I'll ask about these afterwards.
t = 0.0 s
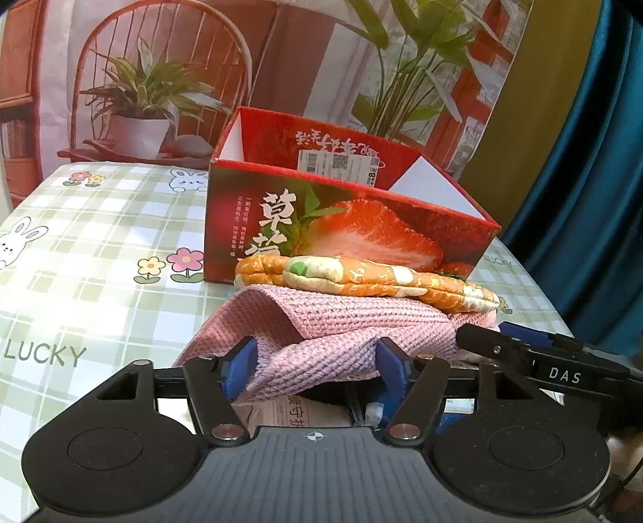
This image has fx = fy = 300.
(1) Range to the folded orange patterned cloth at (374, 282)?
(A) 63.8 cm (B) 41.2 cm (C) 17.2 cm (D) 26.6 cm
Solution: C
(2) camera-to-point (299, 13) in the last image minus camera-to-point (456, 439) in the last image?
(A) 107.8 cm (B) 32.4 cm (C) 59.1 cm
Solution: B
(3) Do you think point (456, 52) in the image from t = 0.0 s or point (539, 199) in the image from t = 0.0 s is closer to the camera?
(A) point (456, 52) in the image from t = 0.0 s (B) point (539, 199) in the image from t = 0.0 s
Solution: A
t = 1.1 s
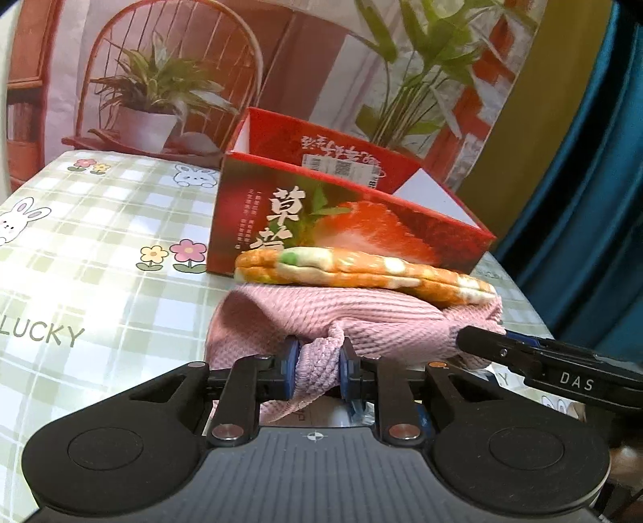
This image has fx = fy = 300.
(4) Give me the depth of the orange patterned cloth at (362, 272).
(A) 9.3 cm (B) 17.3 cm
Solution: B
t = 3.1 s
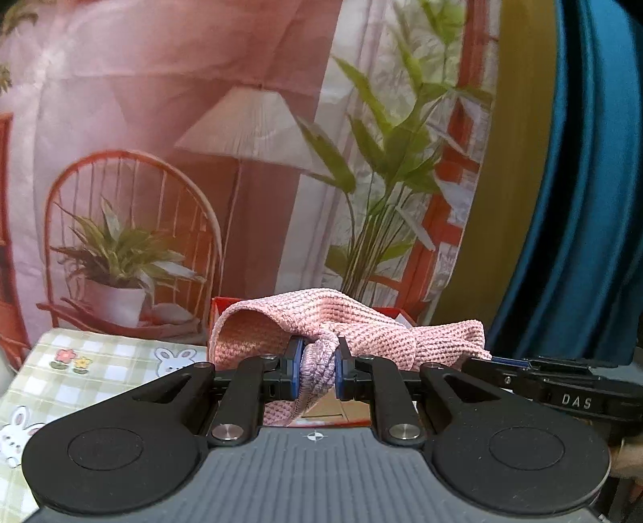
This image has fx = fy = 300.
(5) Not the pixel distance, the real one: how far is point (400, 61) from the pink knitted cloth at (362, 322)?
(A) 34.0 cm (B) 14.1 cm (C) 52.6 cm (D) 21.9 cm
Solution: C
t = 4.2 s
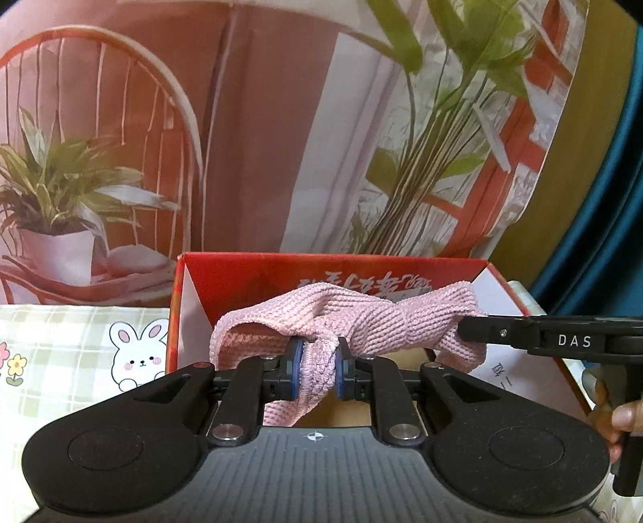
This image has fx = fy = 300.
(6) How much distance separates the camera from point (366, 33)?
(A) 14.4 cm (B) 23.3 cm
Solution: B
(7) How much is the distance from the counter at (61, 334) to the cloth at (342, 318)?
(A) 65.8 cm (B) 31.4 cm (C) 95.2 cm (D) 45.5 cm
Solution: B
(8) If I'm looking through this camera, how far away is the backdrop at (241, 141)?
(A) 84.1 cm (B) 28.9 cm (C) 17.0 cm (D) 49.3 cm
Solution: B
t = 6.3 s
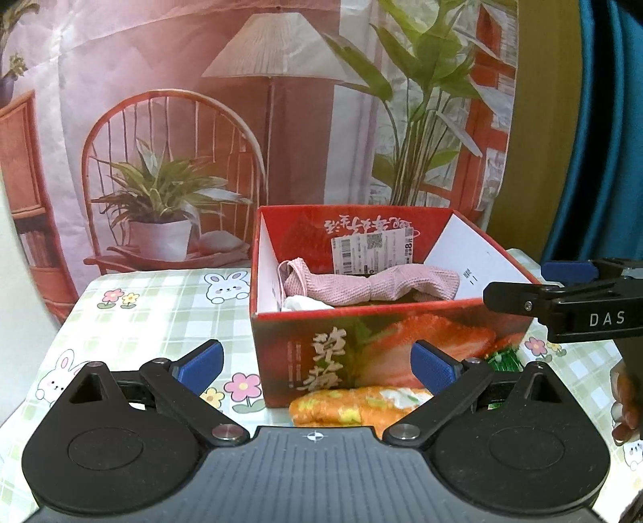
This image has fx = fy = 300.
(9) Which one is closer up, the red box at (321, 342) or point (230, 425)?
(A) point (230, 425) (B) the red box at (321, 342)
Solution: A
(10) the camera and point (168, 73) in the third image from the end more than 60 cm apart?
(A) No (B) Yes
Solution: A
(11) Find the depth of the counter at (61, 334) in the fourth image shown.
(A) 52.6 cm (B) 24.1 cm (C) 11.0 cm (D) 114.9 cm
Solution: B
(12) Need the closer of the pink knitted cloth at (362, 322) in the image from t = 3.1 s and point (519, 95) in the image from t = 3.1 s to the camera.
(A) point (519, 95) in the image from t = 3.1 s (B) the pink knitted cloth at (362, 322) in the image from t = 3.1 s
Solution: B
